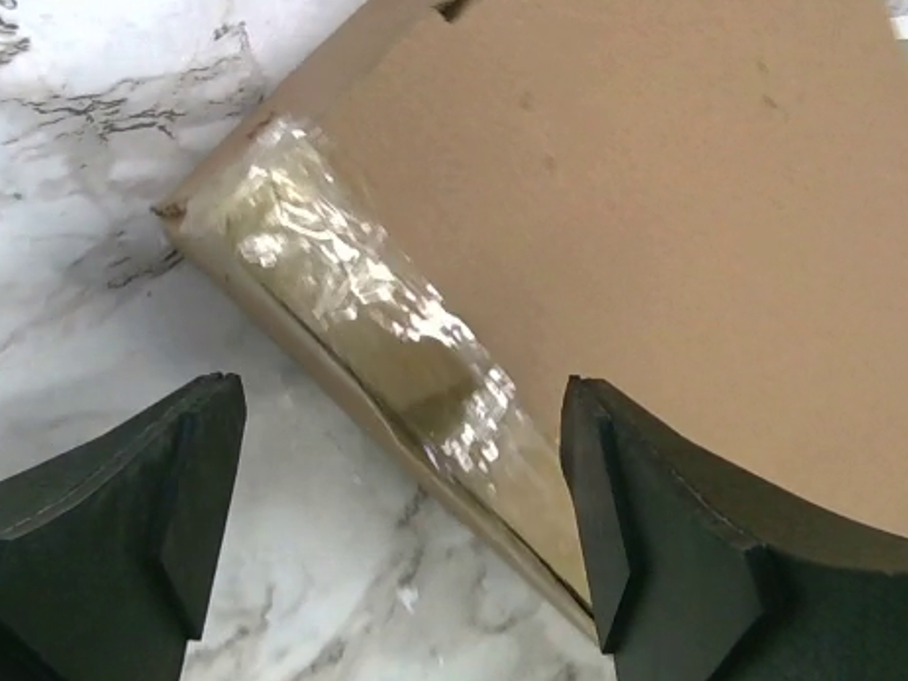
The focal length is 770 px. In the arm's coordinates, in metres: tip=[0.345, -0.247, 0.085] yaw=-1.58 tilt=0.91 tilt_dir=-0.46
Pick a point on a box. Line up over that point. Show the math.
Box: pixel (628, 112)
Going straight down, the gripper lands at: (396, 393)
Gap right in the image ≈ 0.057 m
Gap up in the image ≈ 0.059 m
Image right, in the arm's axes = (cos(yaw), sin(yaw)) = (cos(-1.58), sin(-1.58)) = (-0.009, -1.000)
Image up, in the arm's axes = (-sin(yaw), cos(yaw)) = (1.000, -0.009)
Move = gap right · image right + gap up · image up = 0.057 · (-0.009, -1.000) + 0.059 · (1.000, -0.009) = (0.058, -0.058) m
Target = tip + move = (0.345, -0.247) + (0.058, -0.058) = (0.403, -0.305) m
Length of the move = √(0.058² + (-0.058)²) = 0.082 m
Already lined up (within 0.02 m)? 0.082 ≥ 0.02, so no
